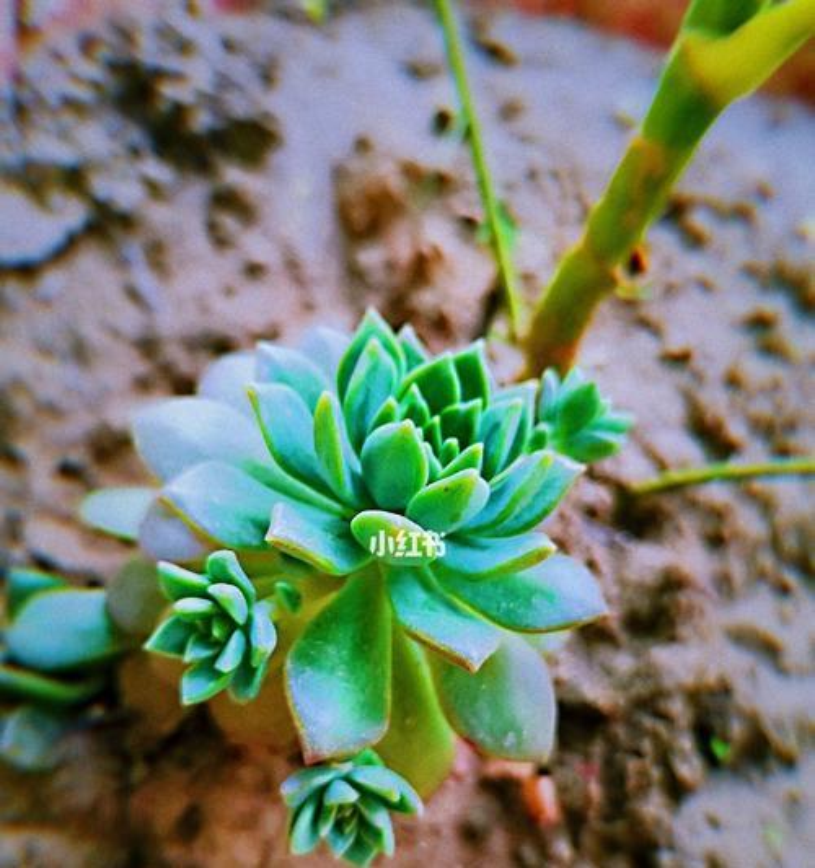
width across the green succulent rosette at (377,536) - 8.6 centimetres
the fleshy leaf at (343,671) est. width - 1.8 centimetres
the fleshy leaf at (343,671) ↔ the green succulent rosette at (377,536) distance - 2.5 centimetres
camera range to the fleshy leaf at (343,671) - 26.0 centimetres
